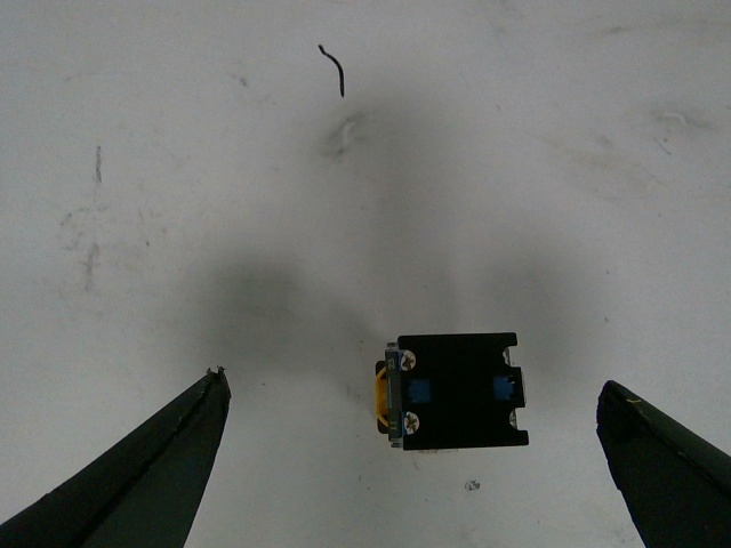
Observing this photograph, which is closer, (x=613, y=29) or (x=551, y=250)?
(x=551, y=250)

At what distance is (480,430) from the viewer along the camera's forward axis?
0.114m

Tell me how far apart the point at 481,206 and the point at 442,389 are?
0.394ft

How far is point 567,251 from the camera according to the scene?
0.208 meters

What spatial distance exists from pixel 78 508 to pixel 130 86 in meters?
0.224

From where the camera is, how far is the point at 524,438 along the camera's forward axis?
114mm

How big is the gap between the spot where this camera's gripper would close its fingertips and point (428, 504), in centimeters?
10.2

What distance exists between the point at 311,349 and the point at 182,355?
54 millimetres

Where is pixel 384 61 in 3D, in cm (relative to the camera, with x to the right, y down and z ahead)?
(0.9, -11.4, 23.5)

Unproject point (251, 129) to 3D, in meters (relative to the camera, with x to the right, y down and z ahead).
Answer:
(-0.056, -0.073, 0.222)

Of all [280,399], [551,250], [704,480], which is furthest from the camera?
[551,250]

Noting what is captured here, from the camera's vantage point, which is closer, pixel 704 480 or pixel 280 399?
pixel 704 480

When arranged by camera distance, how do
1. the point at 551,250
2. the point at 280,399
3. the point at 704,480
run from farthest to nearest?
the point at 551,250
the point at 280,399
the point at 704,480

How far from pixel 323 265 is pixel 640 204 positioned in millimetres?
154

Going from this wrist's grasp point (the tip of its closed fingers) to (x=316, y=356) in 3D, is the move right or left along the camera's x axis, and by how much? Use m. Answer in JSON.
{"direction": "left", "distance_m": 0.030}

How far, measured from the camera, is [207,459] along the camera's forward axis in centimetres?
9.1

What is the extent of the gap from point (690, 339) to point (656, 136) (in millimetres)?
103

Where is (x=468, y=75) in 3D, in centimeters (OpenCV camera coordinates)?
(5.3, -10.6, 23.4)

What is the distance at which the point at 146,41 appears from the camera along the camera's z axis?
0.235 m

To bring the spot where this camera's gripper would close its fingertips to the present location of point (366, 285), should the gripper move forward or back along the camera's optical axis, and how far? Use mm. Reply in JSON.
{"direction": "forward", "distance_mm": 99}

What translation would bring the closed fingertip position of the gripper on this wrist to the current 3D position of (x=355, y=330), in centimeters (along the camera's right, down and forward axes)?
(-1.4, 0.0, 9.3)

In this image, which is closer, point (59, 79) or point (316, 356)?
point (316, 356)

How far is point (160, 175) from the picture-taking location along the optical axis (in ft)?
0.701

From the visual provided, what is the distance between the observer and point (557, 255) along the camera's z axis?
208mm

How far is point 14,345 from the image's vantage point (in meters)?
0.190

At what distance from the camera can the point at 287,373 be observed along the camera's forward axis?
0.621 ft

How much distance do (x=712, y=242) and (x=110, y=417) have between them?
278 mm
